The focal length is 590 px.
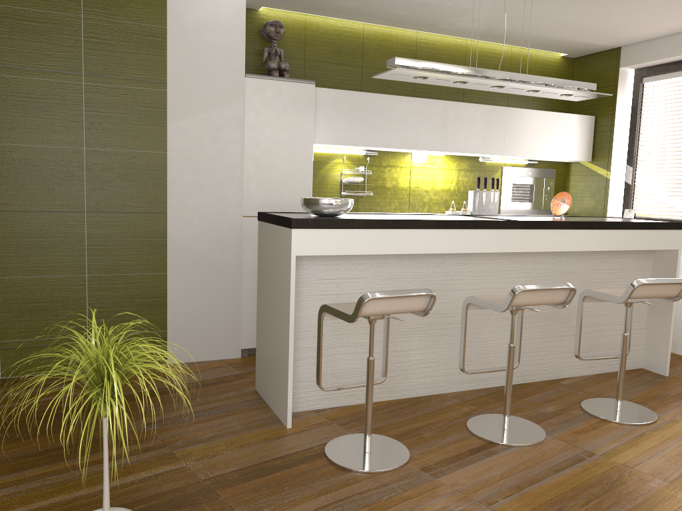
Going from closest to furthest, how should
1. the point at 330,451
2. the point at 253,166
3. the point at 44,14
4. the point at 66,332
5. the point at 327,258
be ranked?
the point at 330,451
the point at 327,258
the point at 44,14
the point at 66,332
the point at 253,166

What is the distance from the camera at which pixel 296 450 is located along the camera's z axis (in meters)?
2.92

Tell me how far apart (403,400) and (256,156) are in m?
2.01

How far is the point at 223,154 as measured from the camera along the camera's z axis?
4209mm

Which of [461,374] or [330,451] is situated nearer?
[330,451]

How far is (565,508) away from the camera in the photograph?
8.11ft

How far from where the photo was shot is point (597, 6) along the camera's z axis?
428 centimetres

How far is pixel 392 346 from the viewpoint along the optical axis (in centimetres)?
362

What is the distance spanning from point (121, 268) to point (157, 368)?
2.41 meters

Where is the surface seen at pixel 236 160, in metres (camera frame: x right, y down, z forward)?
(-0.75, -0.68, 4.25)

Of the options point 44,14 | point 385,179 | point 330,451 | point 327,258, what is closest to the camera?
point 330,451

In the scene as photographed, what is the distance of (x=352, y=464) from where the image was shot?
277cm

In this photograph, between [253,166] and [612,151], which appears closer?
[253,166]

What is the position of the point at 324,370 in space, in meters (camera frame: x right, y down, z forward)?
(-0.10, 0.68, 3.46)

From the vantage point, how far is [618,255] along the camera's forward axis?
4.28m

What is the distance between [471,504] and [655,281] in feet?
5.51

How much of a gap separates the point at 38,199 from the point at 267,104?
1.67 meters

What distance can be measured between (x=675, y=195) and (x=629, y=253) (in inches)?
50.3

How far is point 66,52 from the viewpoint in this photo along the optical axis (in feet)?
12.3

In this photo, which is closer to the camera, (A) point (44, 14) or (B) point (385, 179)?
(A) point (44, 14)

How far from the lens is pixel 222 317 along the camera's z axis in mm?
4348

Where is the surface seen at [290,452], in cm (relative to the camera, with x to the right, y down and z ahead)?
(-25, 97, 290)

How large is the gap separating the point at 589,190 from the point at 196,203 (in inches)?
151
